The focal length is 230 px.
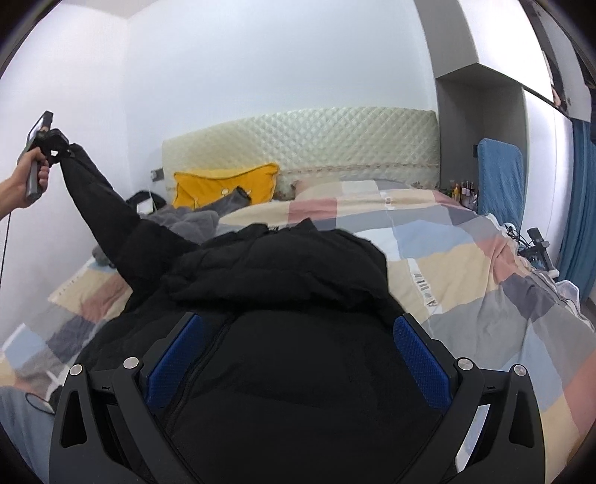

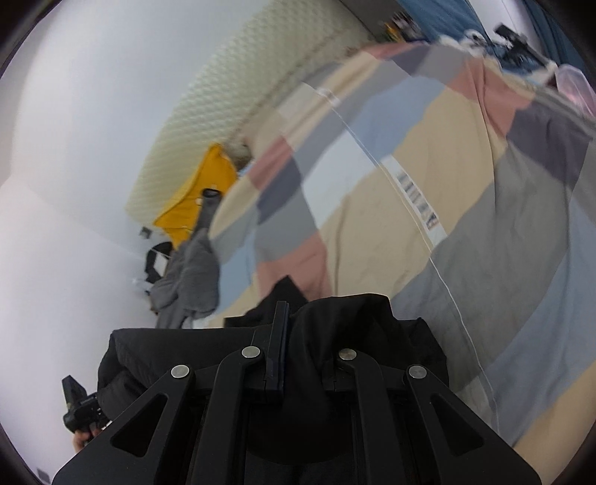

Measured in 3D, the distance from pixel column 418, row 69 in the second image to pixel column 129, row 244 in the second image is eighty-one inches.
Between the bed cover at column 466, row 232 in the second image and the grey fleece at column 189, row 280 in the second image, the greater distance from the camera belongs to the grey fleece.
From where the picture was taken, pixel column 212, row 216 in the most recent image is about thirty-eight inches away.
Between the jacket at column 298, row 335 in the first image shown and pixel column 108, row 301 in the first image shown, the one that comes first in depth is the jacket at column 298, row 335 in the first image shown.
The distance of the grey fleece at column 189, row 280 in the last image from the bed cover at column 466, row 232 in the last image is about twenty-nine inches.
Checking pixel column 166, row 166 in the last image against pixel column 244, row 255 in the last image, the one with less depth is pixel column 244, row 255 in the last image.
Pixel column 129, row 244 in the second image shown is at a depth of sixty inches.
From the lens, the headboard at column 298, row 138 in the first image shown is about forty-five inches away.
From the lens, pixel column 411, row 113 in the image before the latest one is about forty inches away.
